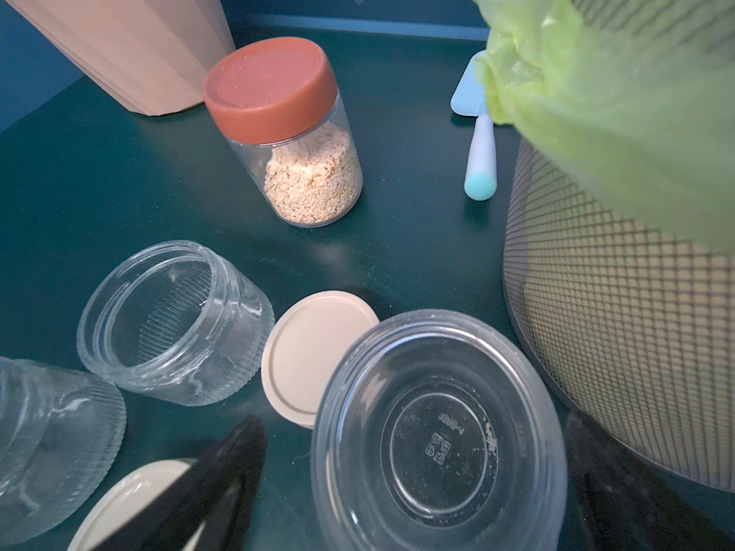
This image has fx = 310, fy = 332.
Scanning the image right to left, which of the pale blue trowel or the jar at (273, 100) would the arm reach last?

The jar

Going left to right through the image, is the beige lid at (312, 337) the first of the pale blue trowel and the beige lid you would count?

Yes

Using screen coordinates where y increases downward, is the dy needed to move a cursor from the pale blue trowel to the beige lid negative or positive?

Positive

